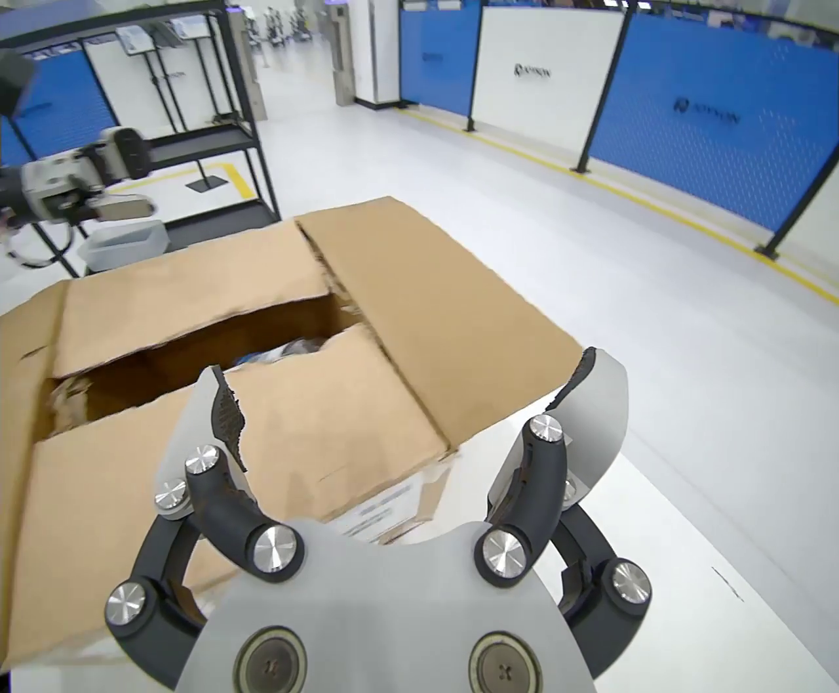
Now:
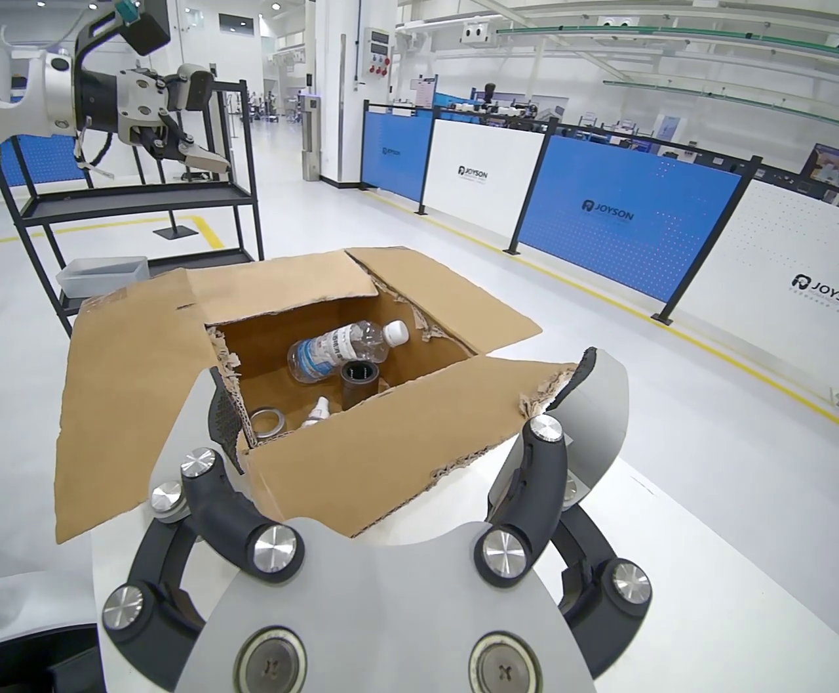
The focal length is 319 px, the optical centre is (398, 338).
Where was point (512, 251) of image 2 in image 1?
[582, 169]
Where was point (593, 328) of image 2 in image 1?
[678, 265]
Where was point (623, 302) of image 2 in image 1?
[718, 231]
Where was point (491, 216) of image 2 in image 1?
[555, 127]
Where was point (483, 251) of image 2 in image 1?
[545, 172]
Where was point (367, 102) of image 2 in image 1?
[402, 1]
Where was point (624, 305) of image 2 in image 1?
[720, 235]
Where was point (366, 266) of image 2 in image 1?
[317, 247]
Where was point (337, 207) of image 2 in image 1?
[373, 133]
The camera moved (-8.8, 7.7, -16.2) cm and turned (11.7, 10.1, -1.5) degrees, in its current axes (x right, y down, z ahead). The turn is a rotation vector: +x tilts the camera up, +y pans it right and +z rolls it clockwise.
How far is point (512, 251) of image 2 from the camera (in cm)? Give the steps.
In image 1: (582, 169)
Lens distortion: too large to triangulate
Estimated depth ~ 315.5 cm
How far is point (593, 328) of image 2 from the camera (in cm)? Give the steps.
In image 1: (678, 265)
Lens distortion: too large to triangulate
Estimated depth ~ 212.5 cm
